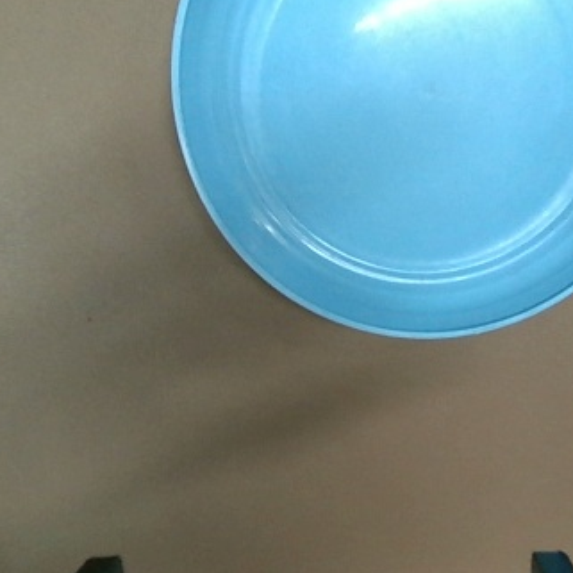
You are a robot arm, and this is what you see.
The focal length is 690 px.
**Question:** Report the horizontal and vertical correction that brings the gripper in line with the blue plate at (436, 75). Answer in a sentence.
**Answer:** 0.037 meters right and 0.141 meters up should do it.

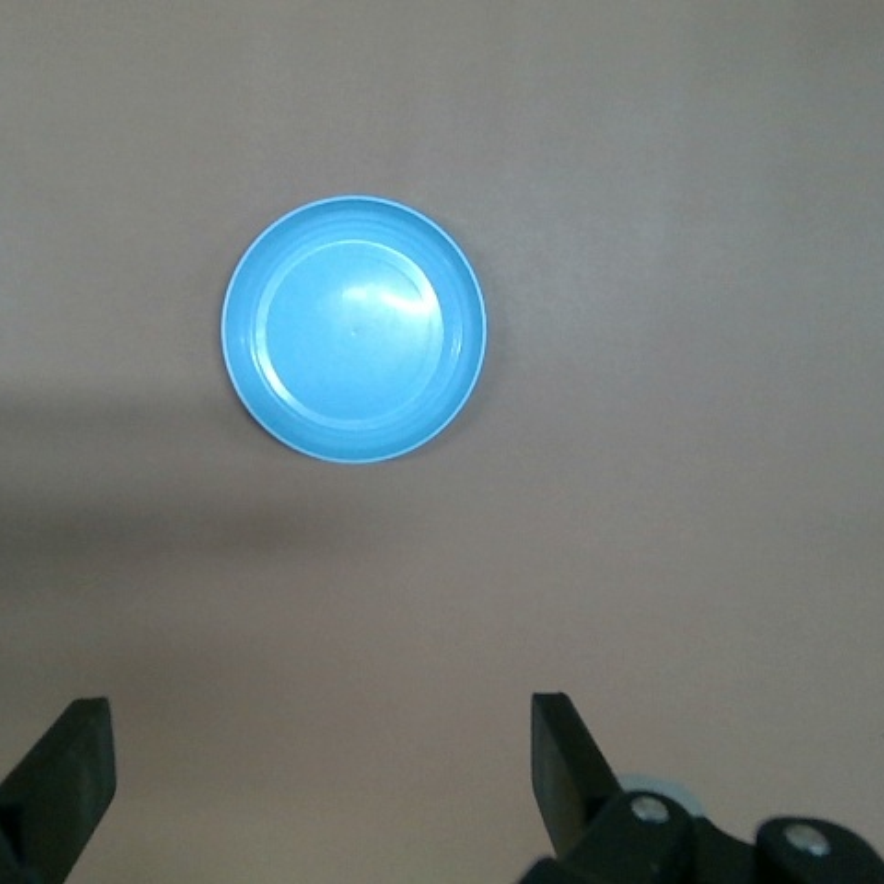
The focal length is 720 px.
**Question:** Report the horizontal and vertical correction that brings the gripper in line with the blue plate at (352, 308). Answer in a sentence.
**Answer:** 0.001 meters right and 0.119 meters up should do it.

